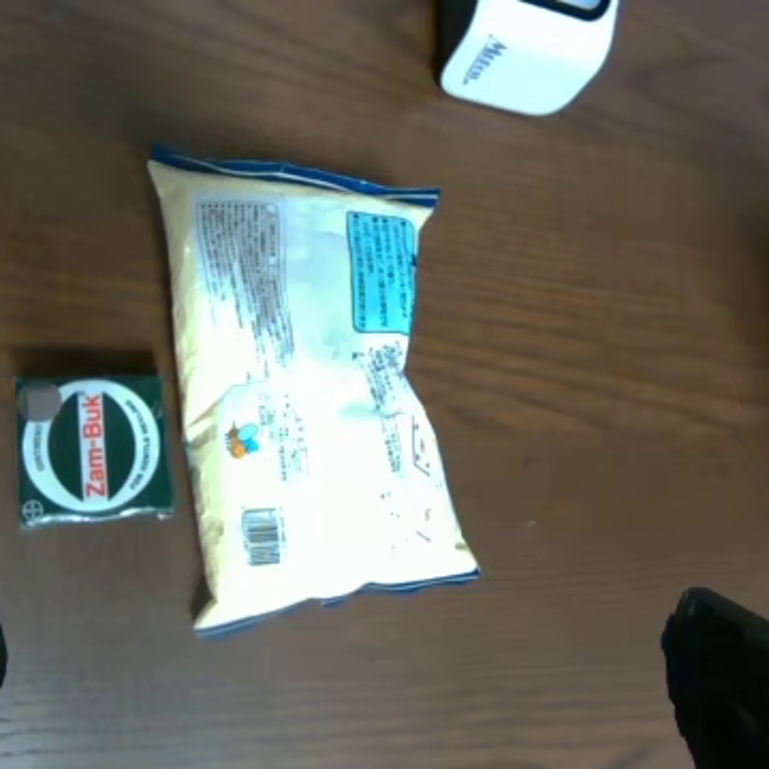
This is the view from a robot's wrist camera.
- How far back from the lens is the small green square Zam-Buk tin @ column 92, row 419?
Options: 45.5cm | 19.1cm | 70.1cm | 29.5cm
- 29.5cm
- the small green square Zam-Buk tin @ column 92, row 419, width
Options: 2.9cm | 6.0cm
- 6.0cm
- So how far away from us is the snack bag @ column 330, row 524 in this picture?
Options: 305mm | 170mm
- 305mm
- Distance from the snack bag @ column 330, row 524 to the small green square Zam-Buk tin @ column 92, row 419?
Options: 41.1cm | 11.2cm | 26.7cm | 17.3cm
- 11.2cm
